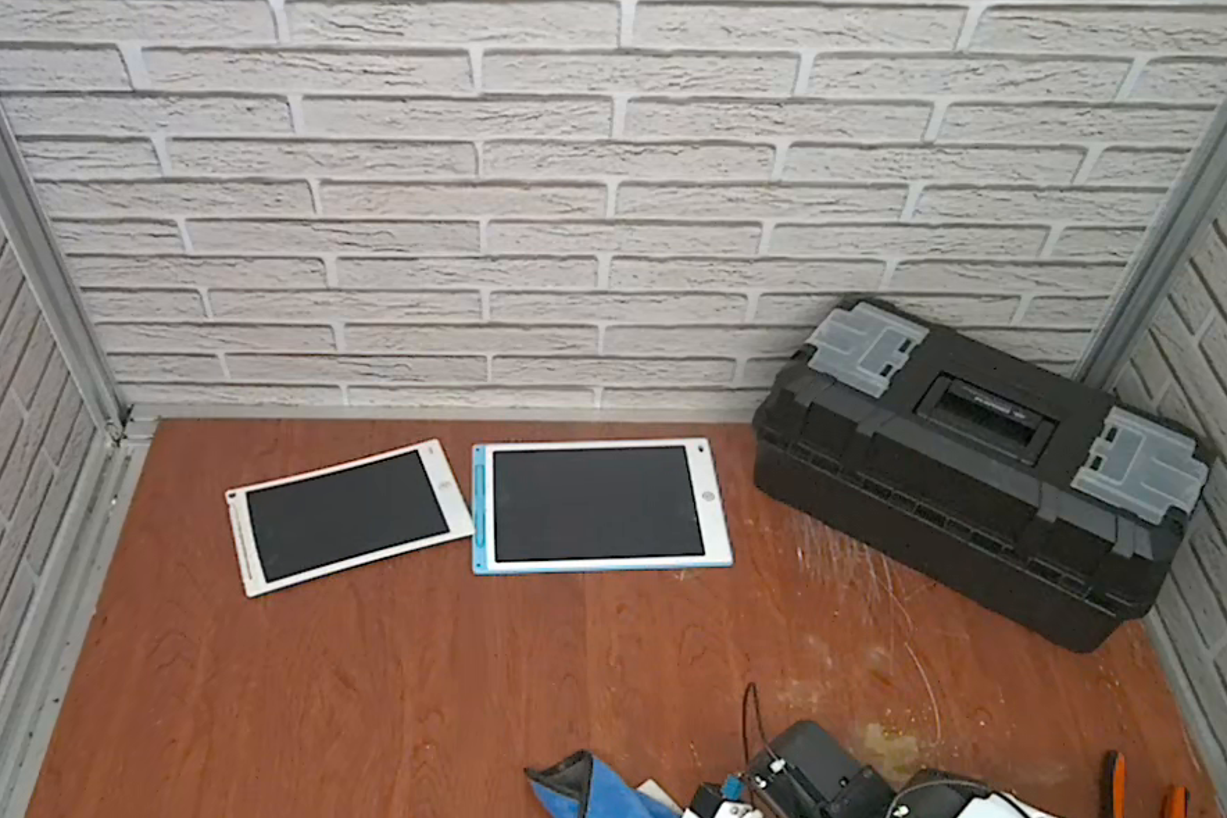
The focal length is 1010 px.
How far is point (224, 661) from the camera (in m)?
1.02
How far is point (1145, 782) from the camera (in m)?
0.94
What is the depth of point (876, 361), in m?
1.04
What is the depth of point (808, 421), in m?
1.04
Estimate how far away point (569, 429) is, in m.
1.23
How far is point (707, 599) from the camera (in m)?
1.07
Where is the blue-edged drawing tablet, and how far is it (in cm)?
(536, 506), 113.8 cm
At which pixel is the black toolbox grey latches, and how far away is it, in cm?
(1063, 510), 92.7 cm
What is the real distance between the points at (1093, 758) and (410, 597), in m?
0.69
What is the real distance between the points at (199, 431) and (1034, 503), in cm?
92.5
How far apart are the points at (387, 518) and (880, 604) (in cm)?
54.4
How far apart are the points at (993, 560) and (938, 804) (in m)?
0.42
